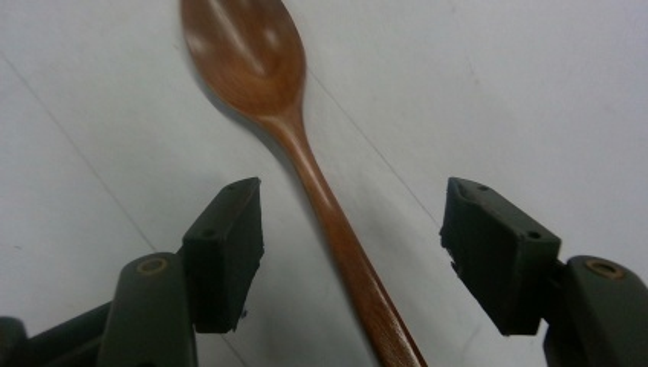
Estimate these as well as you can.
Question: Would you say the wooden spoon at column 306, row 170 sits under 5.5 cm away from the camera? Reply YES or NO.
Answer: NO

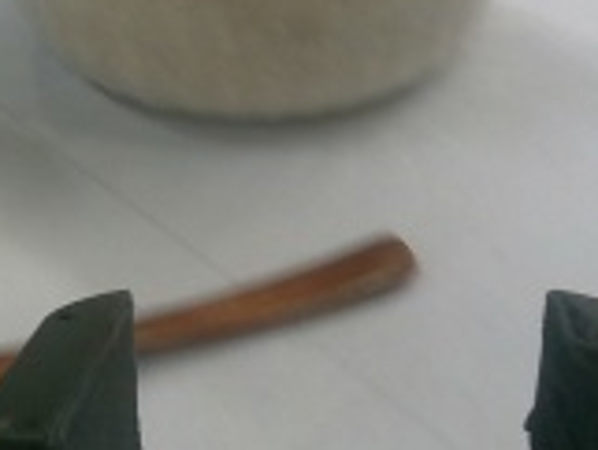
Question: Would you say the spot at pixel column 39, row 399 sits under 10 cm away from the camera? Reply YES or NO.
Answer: YES

